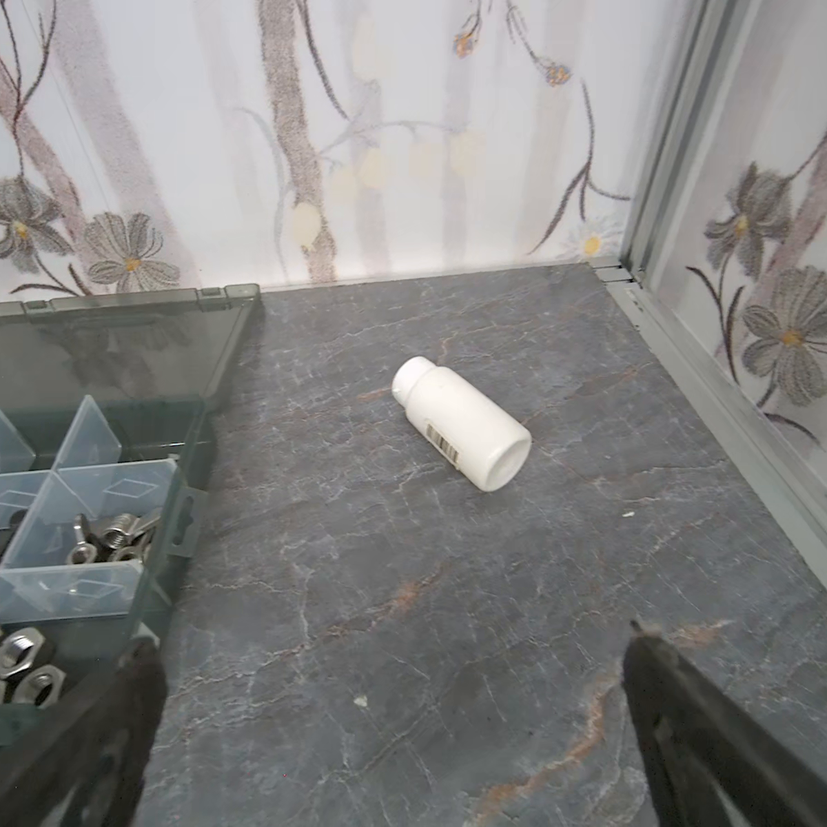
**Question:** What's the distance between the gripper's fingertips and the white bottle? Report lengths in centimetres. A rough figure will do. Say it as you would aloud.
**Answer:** Twenty-three centimetres.

